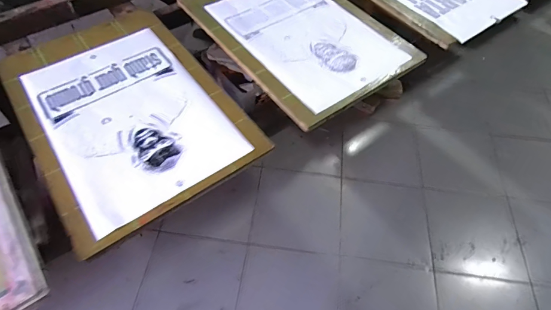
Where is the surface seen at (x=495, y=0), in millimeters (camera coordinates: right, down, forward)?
(650, -457, 1050)

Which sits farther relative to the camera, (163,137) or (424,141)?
(424,141)

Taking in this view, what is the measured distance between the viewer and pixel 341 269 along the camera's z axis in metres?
1.52

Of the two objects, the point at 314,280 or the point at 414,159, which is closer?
the point at 314,280

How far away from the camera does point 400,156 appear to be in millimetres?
1973

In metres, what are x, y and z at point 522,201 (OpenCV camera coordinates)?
(1.194, 0.224, 1.733)

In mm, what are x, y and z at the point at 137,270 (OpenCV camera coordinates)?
(-549, 462, 1415)

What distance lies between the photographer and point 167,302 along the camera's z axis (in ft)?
4.44

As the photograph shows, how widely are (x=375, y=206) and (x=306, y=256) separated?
15.25 inches

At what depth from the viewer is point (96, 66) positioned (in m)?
0.83

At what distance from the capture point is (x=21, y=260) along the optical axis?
0.54m

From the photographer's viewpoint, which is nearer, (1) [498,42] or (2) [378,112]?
(2) [378,112]

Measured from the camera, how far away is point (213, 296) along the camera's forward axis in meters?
1.42

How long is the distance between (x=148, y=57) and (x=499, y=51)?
2245 millimetres

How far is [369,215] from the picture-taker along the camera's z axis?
161.6cm

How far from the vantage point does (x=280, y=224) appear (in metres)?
1.67

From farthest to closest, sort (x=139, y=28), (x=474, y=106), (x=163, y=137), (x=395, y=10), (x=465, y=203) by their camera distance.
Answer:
(x=474, y=106) > (x=465, y=203) > (x=395, y=10) > (x=139, y=28) > (x=163, y=137)

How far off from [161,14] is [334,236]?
114.6 centimetres

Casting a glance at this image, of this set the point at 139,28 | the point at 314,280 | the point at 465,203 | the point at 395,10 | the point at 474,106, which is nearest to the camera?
the point at 139,28

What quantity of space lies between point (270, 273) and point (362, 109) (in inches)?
39.64

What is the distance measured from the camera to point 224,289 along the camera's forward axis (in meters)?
1.44

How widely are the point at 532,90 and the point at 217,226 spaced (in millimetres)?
2040

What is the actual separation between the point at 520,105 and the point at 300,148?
1.38 metres
